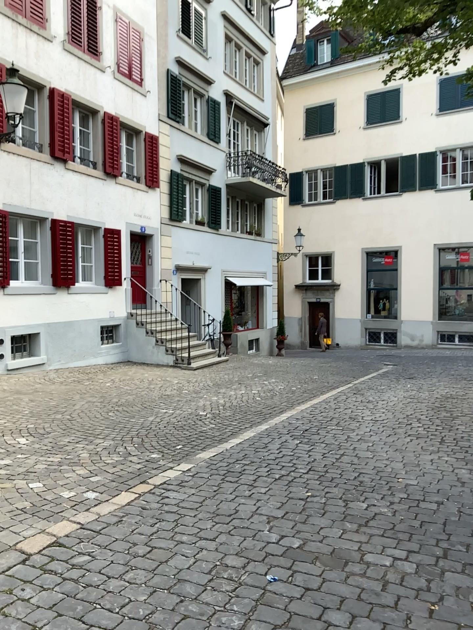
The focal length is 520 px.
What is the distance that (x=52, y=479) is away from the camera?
403 cm

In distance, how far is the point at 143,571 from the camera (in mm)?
2740

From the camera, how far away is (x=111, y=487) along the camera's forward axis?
3934 mm

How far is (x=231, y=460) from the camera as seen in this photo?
15.3 feet

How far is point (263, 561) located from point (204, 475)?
1.48m

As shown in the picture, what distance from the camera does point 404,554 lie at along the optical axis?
2928mm

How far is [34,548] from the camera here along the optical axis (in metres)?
2.95

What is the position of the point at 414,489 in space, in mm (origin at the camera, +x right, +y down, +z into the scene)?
(1324, 1326, 3936)

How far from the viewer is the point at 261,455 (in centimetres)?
480

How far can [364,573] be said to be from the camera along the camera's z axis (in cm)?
272

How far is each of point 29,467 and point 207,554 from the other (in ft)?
6.69

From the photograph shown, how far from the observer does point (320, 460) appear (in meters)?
4.66

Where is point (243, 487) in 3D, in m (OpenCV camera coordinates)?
(0.05, 1.32, 3.98)

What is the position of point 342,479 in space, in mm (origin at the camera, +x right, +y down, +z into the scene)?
(830, 1320, 4148)
